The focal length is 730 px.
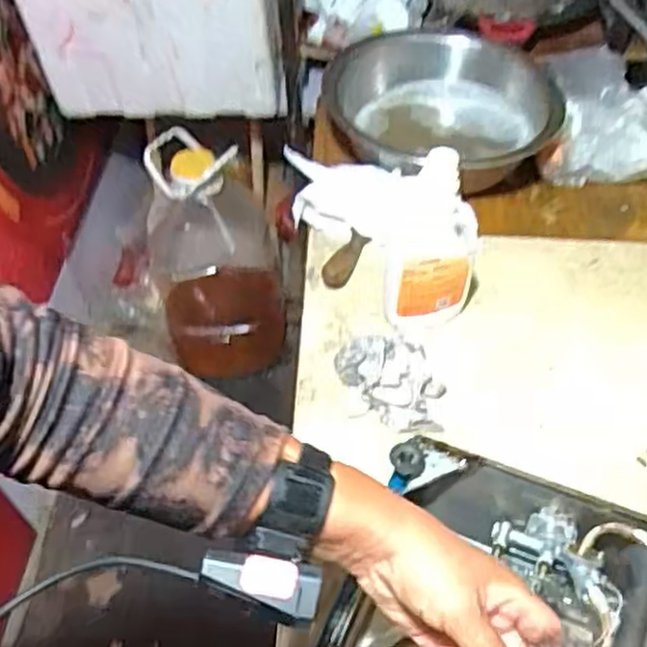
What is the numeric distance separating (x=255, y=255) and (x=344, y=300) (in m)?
0.877

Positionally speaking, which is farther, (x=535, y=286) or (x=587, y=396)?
(x=535, y=286)

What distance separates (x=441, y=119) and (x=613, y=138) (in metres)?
0.249

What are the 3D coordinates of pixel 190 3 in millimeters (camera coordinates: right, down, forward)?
(-218, -539, 1328)

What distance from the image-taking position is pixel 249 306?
176.2 cm

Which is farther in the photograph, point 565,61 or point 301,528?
point 565,61

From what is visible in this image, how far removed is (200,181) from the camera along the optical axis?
143.9 cm

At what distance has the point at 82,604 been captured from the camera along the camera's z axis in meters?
1.370

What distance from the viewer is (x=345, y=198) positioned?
949 millimetres

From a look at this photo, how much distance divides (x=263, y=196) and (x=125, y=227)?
0.341 m

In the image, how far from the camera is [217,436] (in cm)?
40.3

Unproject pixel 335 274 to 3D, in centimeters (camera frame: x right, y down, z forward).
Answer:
(1.9, -5.3, 86.9)

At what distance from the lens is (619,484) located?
69.7cm

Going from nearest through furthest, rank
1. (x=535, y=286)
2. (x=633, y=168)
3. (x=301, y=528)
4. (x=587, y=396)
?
1. (x=301, y=528)
2. (x=587, y=396)
3. (x=535, y=286)
4. (x=633, y=168)

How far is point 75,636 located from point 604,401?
1.063 meters

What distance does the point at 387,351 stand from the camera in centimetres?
74.8

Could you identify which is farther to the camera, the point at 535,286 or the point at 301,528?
the point at 535,286

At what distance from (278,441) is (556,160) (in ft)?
2.473

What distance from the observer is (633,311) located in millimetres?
860

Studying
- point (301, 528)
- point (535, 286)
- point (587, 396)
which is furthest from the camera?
point (535, 286)

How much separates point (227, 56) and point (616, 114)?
0.714 m

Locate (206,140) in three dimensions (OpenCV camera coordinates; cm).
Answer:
(-23.1, -37.1, 158.0)

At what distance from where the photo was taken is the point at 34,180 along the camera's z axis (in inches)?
61.38
